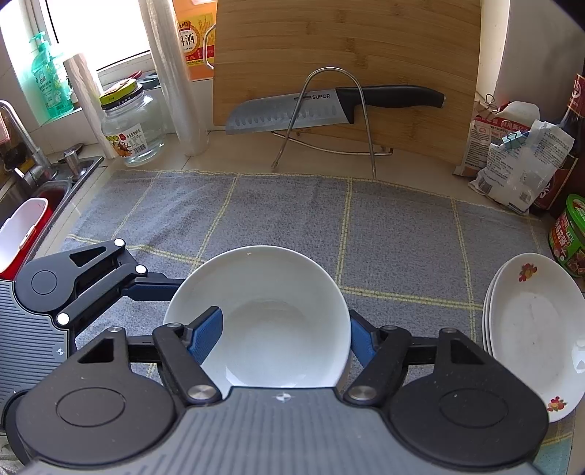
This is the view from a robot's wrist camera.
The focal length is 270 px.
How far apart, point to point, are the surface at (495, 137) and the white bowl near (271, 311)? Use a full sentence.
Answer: The distance from the surface at (495, 137) to the white bowl near (271, 311) is 15.9 inches.
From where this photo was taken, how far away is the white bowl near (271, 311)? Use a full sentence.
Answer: The range from the camera to the white bowl near (271, 311) is 6.1 inches.
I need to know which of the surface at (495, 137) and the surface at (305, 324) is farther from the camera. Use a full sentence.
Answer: Of the surface at (495, 137) and the surface at (305, 324), the more remote from the camera is the surface at (495, 137).
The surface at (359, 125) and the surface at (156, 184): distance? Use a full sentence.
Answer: The distance separating the surface at (359, 125) and the surface at (156, 184) is roughly 12.1 inches.
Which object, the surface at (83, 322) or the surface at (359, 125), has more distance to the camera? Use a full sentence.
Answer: Between the surface at (83, 322) and the surface at (359, 125), the object deeper in the scene is the surface at (359, 125).
